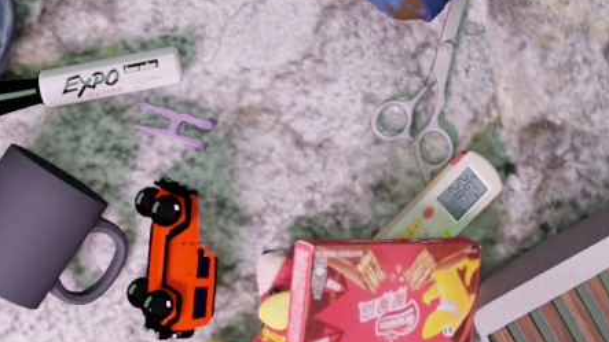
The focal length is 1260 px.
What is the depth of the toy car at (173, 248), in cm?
79.8
